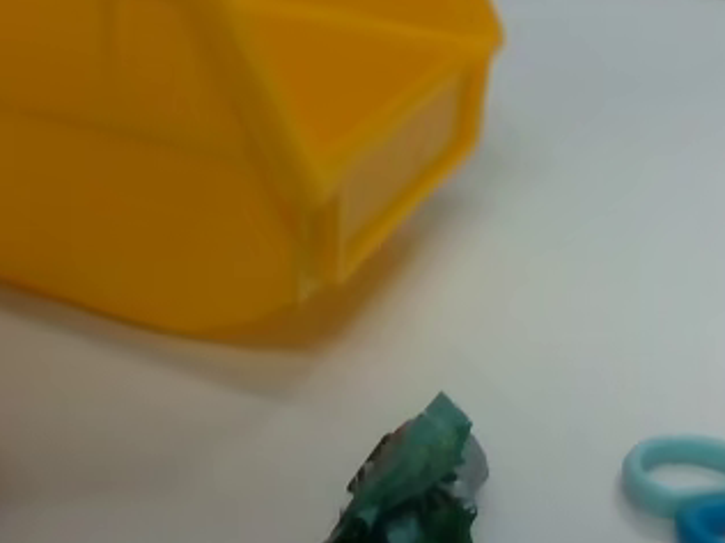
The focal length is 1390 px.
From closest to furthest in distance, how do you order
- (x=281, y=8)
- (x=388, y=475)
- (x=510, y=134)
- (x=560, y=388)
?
(x=388, y=475), (x=560, y=388), (x=281, y=8), (x=510, y=134)

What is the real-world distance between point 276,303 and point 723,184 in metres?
0.21

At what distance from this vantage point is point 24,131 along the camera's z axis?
35.7 cm

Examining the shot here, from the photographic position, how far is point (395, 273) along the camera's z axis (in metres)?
0.42

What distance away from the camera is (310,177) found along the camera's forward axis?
0.33m

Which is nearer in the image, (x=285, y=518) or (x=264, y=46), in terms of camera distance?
(x=285, y=518)

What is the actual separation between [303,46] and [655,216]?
129mm

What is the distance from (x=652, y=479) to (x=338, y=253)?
0.09 meters

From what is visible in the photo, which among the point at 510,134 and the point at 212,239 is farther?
the point at 510,134

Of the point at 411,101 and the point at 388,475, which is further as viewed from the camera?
the point at 411,101

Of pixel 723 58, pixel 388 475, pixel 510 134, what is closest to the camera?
pixel 388 475

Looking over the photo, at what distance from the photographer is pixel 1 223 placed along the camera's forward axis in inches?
14.85

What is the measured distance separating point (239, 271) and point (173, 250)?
0.02 m

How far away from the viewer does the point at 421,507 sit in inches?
11.10

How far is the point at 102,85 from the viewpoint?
1.115ft

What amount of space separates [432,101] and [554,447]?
10.7cm

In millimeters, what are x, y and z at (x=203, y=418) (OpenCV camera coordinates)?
(-39, 36, 344)

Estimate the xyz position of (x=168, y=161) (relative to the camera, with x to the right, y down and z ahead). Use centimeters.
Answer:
(-4.8, -2.7, 34.2)

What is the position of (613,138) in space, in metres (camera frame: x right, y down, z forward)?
(0.093, -0.050, 0.533)

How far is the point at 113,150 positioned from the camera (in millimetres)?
348

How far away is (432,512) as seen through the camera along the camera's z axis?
28.2 centimetres

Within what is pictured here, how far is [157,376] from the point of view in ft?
1.18

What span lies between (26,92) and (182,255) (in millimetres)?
58
